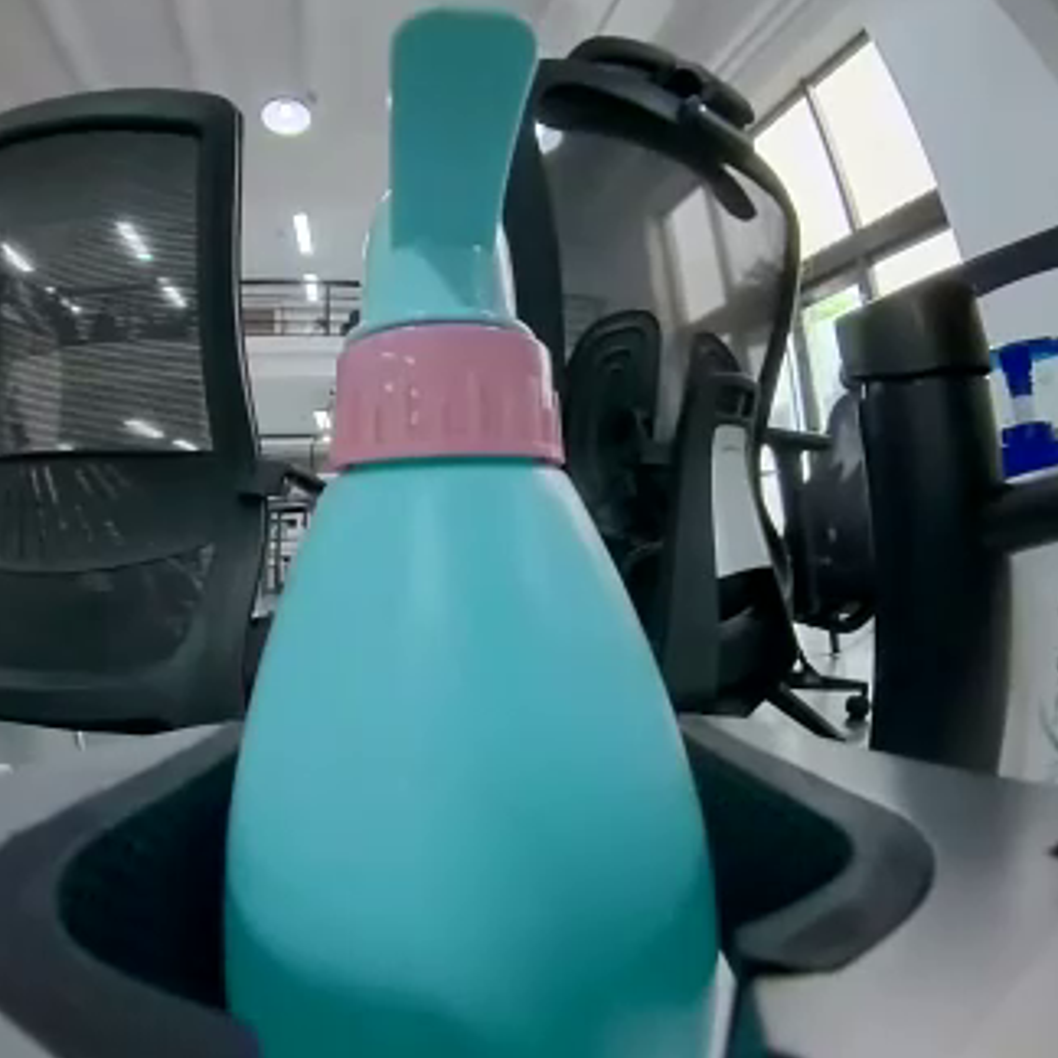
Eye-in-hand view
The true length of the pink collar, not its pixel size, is 1.6 inches.
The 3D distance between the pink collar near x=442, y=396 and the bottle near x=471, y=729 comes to 2.1 inches.
